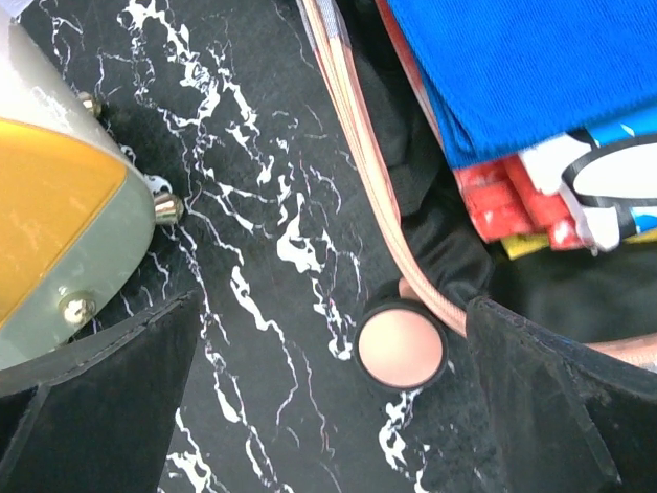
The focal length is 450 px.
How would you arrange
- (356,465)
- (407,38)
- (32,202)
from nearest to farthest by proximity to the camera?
(407,38) → (32,202) → (356,465)

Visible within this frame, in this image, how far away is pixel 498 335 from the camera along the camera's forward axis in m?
0.12

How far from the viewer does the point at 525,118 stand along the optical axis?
0.586ft

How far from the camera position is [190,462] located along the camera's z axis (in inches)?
13.63

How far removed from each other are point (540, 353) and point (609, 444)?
26 mm

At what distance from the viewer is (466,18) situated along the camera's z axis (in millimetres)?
191

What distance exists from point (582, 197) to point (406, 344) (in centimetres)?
11.7

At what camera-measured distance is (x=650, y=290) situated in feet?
0.66

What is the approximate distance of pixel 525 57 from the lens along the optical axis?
0.595 ft

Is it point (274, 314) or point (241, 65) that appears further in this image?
point (241, 65)

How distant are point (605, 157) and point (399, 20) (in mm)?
106

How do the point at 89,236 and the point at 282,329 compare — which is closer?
the point at 89,236

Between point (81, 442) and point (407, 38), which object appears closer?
point (81, 442)

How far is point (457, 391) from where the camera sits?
0.29 m

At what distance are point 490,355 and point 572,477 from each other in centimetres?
4.6

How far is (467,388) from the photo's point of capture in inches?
11.27

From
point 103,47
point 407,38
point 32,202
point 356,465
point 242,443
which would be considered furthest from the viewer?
point 103,47

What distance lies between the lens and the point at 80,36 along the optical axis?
41.1 centimetres

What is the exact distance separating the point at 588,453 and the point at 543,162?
0.13m

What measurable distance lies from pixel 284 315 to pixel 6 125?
0.654ft

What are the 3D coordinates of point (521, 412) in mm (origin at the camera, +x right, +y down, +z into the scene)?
(46, 39, 105)

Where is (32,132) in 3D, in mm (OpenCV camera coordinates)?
(-134, -52, 206)

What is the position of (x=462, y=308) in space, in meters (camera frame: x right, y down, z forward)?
(0.057, 0.026, 0.190)
